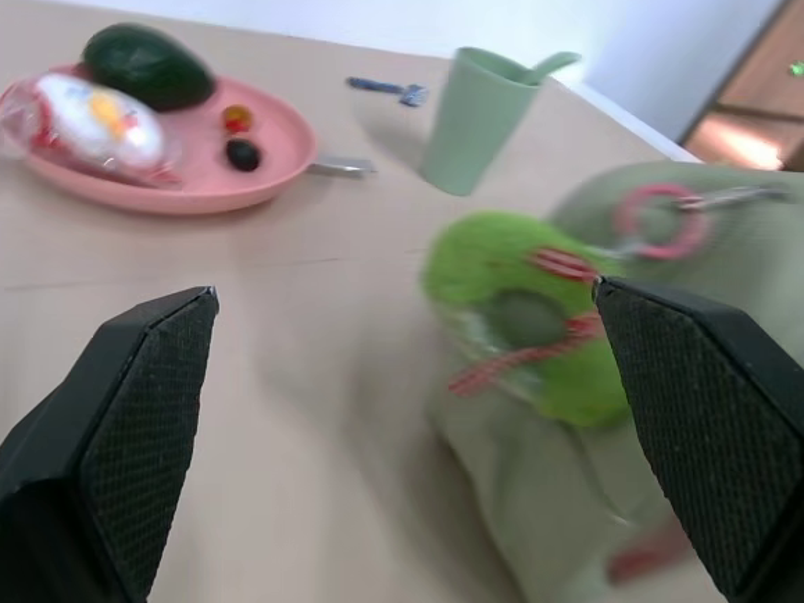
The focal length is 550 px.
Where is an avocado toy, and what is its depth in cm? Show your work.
Pixel: (132, 59)
Edge pixels: (91, 40), (210, 95)
Span in the image = √((210 − 91)² + (95 − 40)²) = 131 px
True span ≈ 8.4 cm
Distance from the camera = focal length × true span / span in the image = 550 × 8.4 / 131 = 35.3 cm
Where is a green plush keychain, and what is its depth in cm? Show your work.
Pixel: (506, 281)
Edge pixels: (518, 214), (527, 397)
Span in the image = √((527 − 518)² + (397 − 214)²) = 183 px
True span ≈ 5.9 cm
Distance from the camera = focal length × true span / span in the image = 550 × 5.9 / 183 = 17.7 cm
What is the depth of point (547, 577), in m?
0.186
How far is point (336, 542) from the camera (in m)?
0.214
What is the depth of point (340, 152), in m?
0.466
